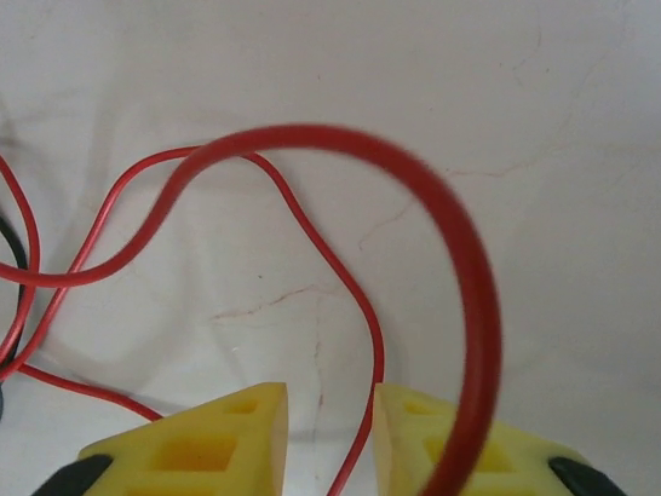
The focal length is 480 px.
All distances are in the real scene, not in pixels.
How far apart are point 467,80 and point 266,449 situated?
125 mm

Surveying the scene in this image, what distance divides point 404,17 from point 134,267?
0.413 ft

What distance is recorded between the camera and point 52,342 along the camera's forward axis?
0.563 ft

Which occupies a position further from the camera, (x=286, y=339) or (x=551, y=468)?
(x=286, y=339)

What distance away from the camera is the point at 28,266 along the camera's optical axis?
0.18 m

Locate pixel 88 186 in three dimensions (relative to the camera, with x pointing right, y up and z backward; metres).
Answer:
(-0.090, 0.023, -0.174)

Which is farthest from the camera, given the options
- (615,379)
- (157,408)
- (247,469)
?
(157,408)

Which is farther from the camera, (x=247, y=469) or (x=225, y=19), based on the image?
(x=225, y=19)

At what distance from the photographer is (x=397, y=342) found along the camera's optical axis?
146mm

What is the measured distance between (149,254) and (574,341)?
13.9 cm

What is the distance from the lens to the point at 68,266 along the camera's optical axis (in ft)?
0.57

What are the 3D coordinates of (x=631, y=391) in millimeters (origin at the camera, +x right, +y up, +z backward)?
(83, -40, -132)

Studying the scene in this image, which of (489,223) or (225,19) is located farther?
(225,19)

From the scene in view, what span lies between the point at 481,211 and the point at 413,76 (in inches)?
1.92

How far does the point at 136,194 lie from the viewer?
170 mm

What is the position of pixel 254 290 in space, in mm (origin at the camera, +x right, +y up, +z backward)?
(-25, -14, -157)

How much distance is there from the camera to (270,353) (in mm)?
154

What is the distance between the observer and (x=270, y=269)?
15.7 cm

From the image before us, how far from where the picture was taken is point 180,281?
0.535 ft

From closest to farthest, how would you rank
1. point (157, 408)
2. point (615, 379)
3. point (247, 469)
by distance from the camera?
1. point (247, 469)
2. point (615, 379)
3. point (157, 408)

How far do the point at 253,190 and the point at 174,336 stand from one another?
2.23 inches

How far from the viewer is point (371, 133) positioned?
0.505ft

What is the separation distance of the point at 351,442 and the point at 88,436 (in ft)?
0.30
